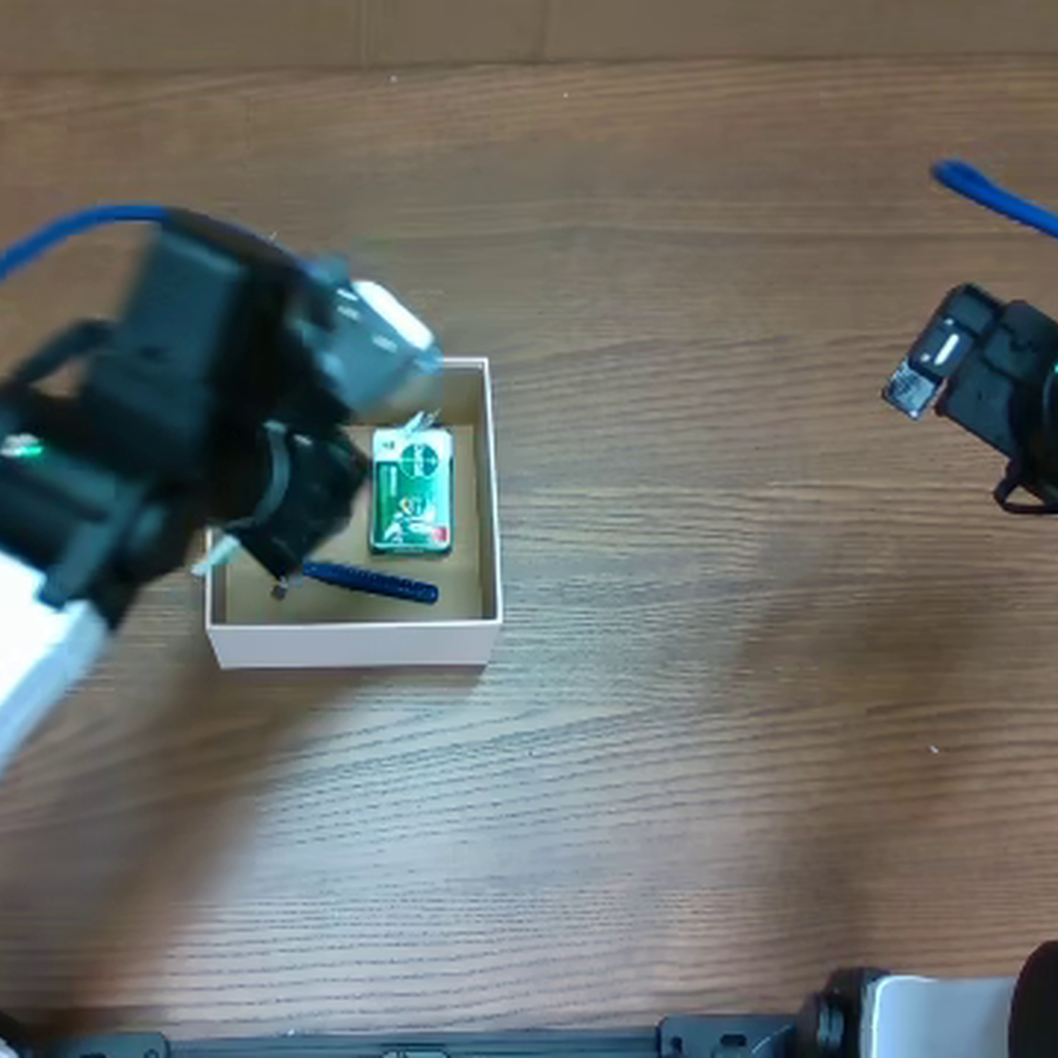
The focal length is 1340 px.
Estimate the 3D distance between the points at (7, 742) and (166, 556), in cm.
8.2
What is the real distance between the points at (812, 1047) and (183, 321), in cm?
51.4
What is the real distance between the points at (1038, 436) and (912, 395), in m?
0.068
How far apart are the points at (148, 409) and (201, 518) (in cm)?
4.4
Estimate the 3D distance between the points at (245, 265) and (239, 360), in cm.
4.0
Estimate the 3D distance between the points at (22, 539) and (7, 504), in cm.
1.3
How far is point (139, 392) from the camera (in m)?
0.489
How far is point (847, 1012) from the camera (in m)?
0.703
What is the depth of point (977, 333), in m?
0.659
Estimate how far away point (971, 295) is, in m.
0.660
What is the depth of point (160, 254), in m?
0.479
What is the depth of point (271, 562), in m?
0.612
